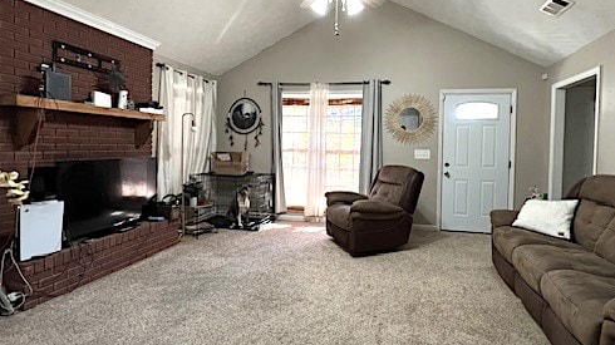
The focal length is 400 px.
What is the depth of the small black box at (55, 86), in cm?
329.9
